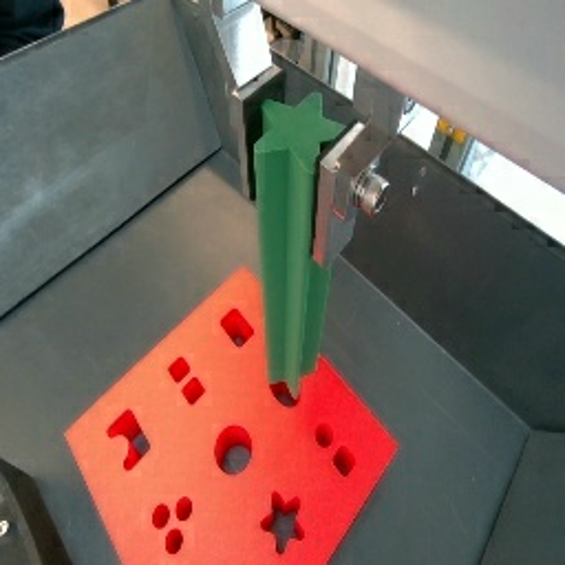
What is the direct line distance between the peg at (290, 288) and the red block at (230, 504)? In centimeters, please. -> 20.2cm
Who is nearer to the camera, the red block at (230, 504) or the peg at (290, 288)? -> The peg
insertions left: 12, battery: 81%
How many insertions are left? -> 12 insertions
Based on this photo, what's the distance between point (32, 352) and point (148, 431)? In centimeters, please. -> 20.1cm
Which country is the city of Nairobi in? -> Kenya
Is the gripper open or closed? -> It is closed on an object.
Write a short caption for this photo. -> Gripper holding a green star-shaped peg
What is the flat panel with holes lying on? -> It is lying on the grey floor of the bin.
